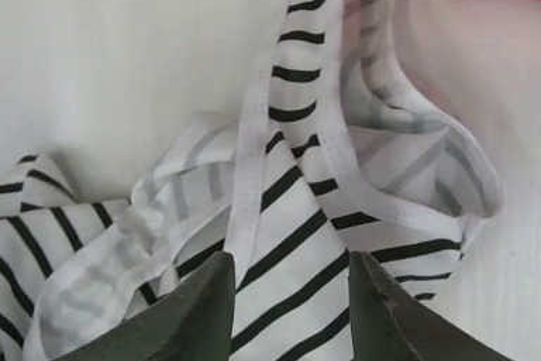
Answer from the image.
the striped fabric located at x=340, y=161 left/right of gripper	right
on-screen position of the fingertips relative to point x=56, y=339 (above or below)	above
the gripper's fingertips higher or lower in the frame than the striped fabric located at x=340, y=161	lower
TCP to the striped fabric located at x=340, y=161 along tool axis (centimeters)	6
